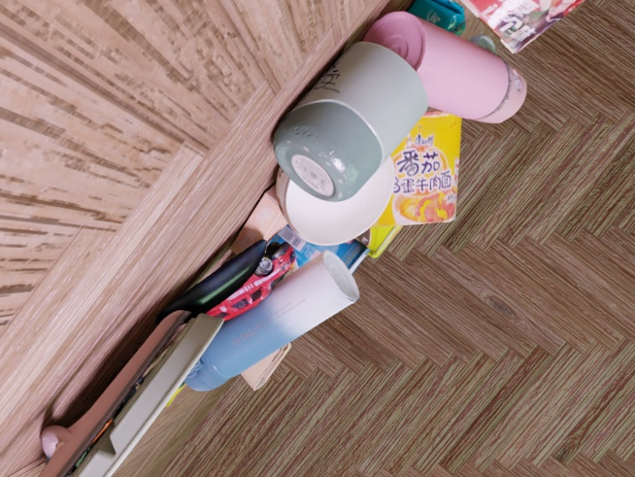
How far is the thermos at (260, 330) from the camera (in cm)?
98.0
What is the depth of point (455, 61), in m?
0.767
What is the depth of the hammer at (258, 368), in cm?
127.3
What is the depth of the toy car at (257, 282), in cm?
93.8
